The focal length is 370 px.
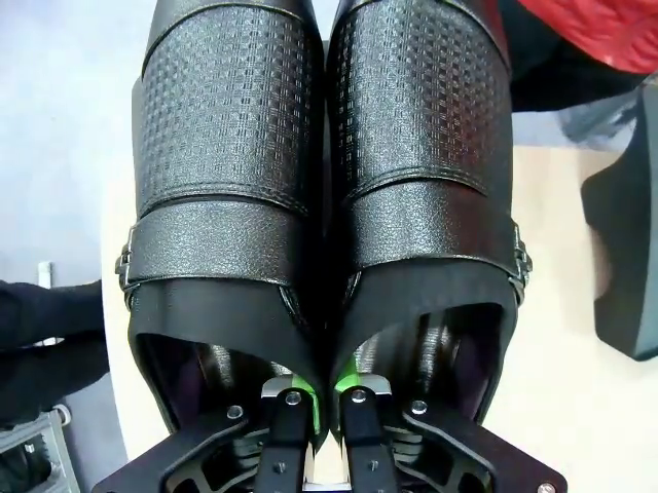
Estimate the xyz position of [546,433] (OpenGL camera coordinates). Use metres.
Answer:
(0.223, -0.186, -0.303)

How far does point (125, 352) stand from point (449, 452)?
1.054ft

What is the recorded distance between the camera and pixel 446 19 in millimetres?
105

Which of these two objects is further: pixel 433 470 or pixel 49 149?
pixel 49 149

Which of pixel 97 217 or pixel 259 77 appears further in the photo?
pixel 97 217

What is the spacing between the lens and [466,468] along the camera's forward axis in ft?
0.269

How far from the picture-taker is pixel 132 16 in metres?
1.154

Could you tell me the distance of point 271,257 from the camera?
10.3 cm

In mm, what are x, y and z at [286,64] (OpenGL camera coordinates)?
(-14, 62, -112)

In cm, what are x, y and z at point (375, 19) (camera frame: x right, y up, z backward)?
(1.6, 8.0, -11.0)

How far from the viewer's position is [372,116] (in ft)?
0.367

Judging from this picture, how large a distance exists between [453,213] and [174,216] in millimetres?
80

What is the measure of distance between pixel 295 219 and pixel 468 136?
0.060 meters

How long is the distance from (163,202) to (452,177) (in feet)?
0.286

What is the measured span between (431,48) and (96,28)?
172.0 cm

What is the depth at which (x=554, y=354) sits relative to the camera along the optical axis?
310 millimetres

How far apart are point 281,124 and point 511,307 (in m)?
0.091

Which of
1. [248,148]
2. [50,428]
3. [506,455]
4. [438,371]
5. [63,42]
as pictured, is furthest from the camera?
[63,42]

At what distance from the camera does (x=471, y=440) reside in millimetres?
87

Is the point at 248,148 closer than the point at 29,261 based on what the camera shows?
Yes

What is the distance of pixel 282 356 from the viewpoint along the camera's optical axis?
0.100m

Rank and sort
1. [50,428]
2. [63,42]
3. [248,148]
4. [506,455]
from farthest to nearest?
[63,42] → [50,428] → [248,148] → [506,455]

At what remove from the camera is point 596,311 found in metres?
0.313
